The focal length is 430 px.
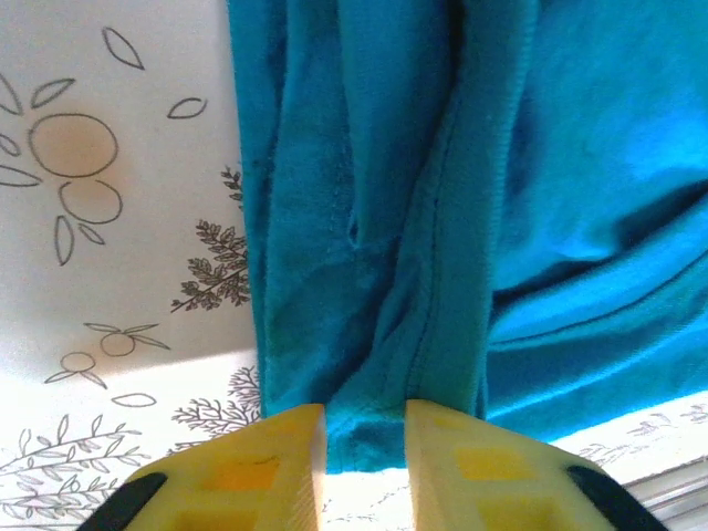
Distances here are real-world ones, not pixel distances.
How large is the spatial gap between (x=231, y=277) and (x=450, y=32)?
64 millimetres

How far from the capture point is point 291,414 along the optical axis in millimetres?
84

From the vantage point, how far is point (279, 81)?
0.076 meters

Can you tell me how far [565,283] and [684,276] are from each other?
0.109ft

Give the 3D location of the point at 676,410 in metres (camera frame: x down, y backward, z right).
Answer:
(0.069, -0.202, 0.151)

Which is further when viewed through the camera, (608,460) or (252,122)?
(608,460)

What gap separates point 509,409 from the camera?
0.379ft

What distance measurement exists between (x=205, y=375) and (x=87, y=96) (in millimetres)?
65

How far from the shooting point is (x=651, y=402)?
0.138m

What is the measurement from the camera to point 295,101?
0.251 feet

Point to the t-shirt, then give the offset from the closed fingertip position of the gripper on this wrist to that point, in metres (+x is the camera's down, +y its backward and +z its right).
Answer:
(575, 166), offset (-0.054, 0.008, 0.042)

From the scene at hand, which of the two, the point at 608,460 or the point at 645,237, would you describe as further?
the point at 608,460

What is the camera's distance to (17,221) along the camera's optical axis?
7.5cm

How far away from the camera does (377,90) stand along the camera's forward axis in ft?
0.243

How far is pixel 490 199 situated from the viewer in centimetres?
7.7

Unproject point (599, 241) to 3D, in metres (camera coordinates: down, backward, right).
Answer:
(-0.005, -0.096, 0.054)

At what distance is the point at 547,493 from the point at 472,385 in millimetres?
33
